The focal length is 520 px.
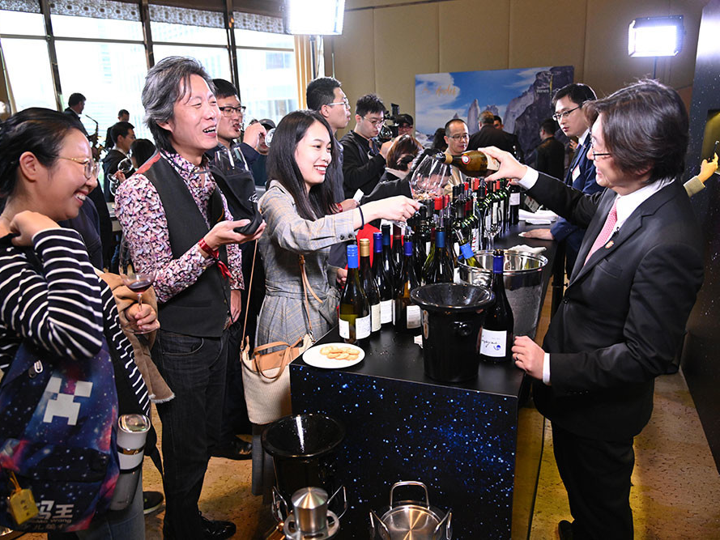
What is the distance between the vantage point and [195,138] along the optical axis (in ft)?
5.64

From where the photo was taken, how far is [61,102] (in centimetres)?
658

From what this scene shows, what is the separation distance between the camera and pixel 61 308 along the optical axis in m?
1.11

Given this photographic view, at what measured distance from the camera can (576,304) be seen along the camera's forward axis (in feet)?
5.10

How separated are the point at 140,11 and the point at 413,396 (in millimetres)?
7394

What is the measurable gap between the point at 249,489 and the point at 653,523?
1.81 metres

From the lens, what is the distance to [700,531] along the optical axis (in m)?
2.18

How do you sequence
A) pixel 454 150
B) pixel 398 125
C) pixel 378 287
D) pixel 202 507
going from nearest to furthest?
pixel 378 287 → pixel 202 507 → pixel 454 150 → pixel 398 125

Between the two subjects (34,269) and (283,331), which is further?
(283,331)

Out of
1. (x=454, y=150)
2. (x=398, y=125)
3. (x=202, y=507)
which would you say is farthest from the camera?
(x=398, y=125)

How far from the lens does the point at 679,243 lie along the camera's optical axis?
4.18ft

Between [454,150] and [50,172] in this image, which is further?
[454,150]

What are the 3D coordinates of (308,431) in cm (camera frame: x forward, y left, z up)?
(135, 13, -42)

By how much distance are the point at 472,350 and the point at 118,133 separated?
4.98 metres

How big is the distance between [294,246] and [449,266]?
1.95 feet

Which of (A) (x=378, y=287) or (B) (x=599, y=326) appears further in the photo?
(A) (x=378, y=287)

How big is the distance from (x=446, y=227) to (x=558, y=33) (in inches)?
281

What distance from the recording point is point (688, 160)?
13.2ft

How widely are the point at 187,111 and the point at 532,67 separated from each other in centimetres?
752

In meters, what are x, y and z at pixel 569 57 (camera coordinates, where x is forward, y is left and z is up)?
(7.80, -3.16, 3.20)

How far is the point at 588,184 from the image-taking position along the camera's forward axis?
9.97ft

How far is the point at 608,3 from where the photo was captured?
7.47m

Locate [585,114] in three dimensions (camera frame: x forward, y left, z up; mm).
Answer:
(1744, -758, 523)
